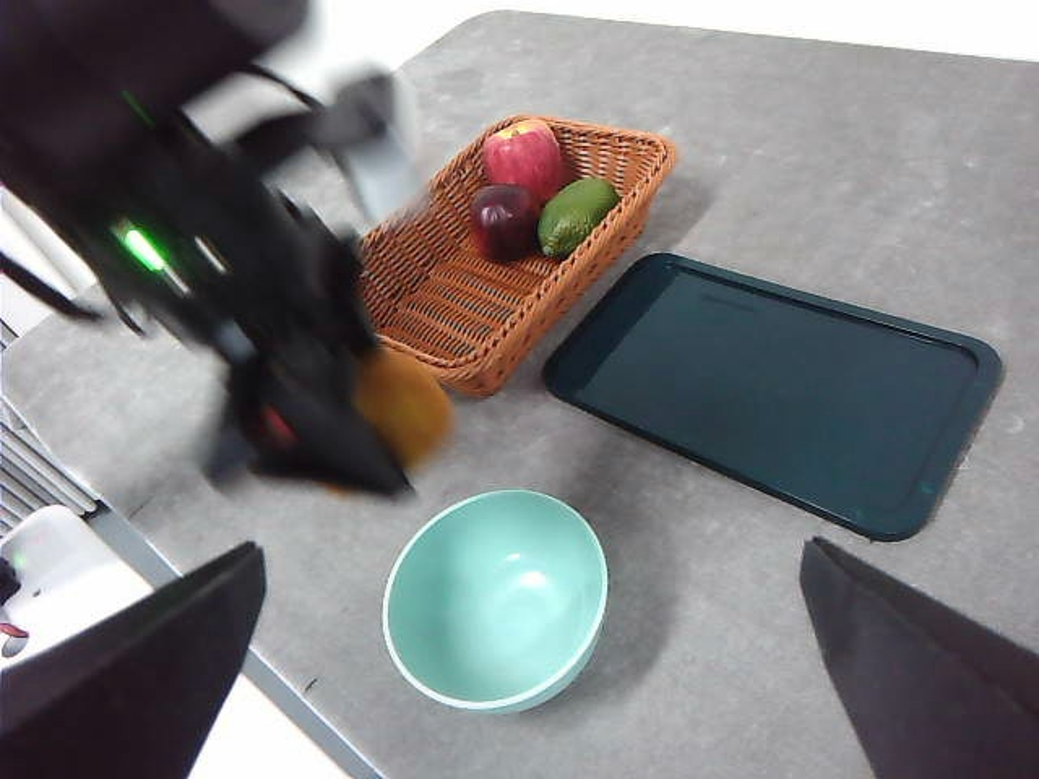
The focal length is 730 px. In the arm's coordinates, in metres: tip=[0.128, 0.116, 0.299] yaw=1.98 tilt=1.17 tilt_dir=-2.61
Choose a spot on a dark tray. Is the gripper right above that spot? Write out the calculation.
Dark tray: pixel (780, 391)
Spot straight below the gripper: below the picture
Error right in the picture ≈ 0.094 m
Error up in the picture ≈ 0.273 m
Picture right, in the arm's axes = (cos(yaw), sin(yaw)) = (cos(1.98), sin(1.98)) = (-0.398, 0.917)
Picture up, in the arm's axes = (-sin(yaw), cos(yaw)) = (-0.917, -0.398)
Move = error right · picture right + error up · picture up = 0.094 · (-0.398, 0.917) + 0.273 · (-0.917, -0.398) = (-0.288, -0.022) m
New position = tip + move = (0.128, 0.116) + (-0.288, -0.022) = (-0.160, 0.094) m
Distance to move = √((-0.288)² + (-0.022)²) = 0.289 m
Lined up (within 0.02 m)? 0.289 ≥ 0.02, so no
